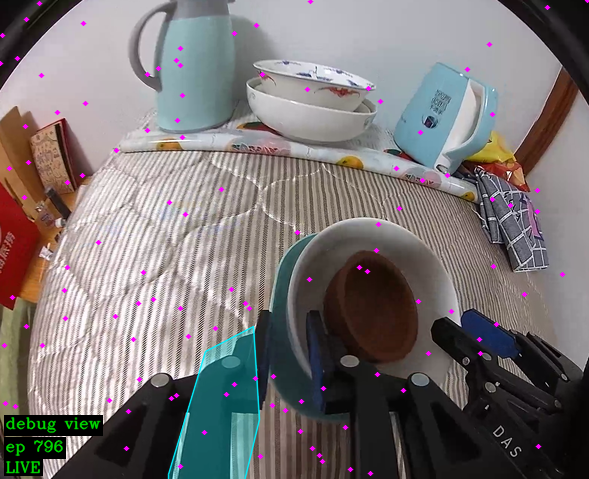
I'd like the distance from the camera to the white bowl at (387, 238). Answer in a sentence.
The distance from the camera to the white bowl at (387, 238) is 15.3 centimetres.

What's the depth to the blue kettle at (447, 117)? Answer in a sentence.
From the viewpoint of this photo, the blue kettle at (447, 117) is 27.7 centimetres away.

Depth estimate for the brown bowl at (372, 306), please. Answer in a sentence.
The range from the camera to the brown bowl at (372, 306) is 13.4 centimetres.

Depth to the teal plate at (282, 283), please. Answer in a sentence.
The scene depth at the teal plate at (282, 283) is 15.5 centimetres.

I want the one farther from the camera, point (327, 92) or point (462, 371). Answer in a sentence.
Checking point (327, 92) against point (462, 371), the farther from the camera turns out to be point (327, 92).

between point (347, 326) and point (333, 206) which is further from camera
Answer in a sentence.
In terms of distance to the camera, between point (347, 326) and point (333, 206) the larger belongs to point (333, 206).

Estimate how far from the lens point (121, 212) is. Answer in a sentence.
The camera sees point (121, 212) at a depth of 20.7 centimetres.

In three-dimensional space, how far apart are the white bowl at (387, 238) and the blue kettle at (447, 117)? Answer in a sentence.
The distance from the white bowl at (387, 238) to the blue kettle at (447, 117) is 29.8 centimetres.

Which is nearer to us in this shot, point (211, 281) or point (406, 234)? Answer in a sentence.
In the depth comparison of point (211, 281) and point (406, 234), the closer one is point (406, 234).

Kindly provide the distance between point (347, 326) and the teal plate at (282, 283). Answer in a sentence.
Measured in 3D, the distance from point (347, 326) to the teal plate at (282, 283) is 5.9 centimetres.

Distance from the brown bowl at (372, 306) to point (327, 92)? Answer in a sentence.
The brown bowl at (372, 306) lies at a distance from point (327, 92) of about 23.9 centimetres.

